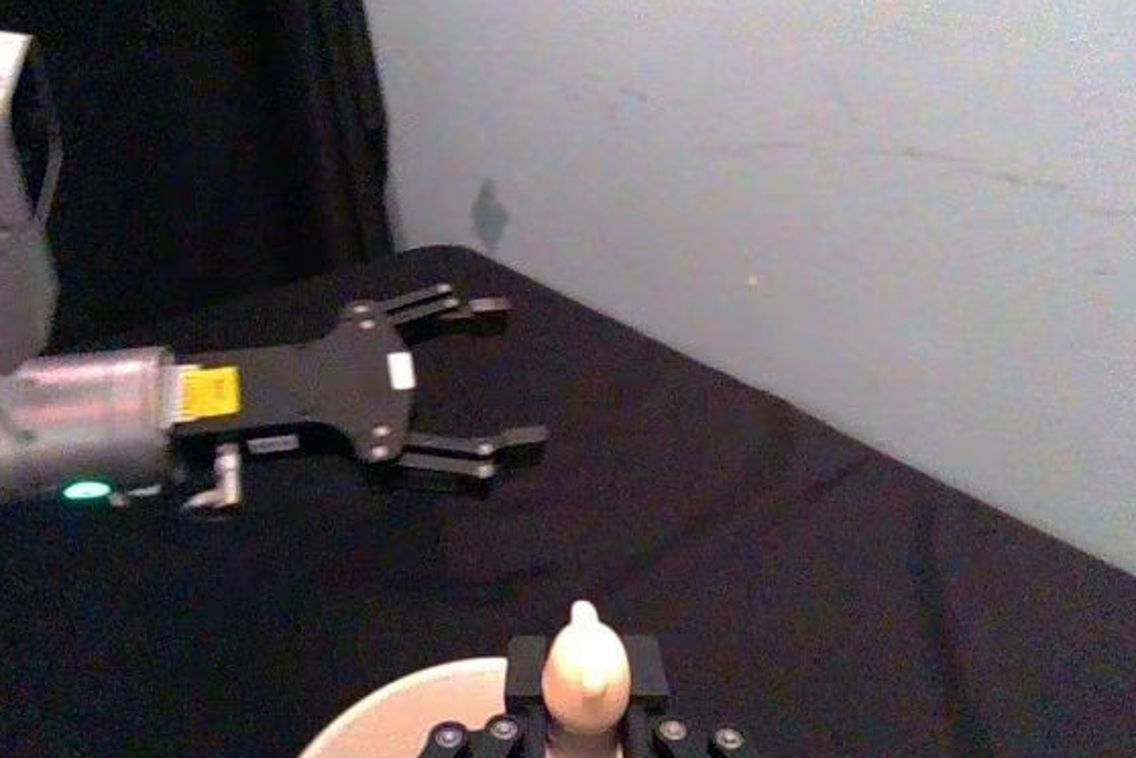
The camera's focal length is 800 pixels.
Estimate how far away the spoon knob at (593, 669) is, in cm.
13.6
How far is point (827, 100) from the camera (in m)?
0.447
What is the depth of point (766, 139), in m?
0.492
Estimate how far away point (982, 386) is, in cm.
43.2
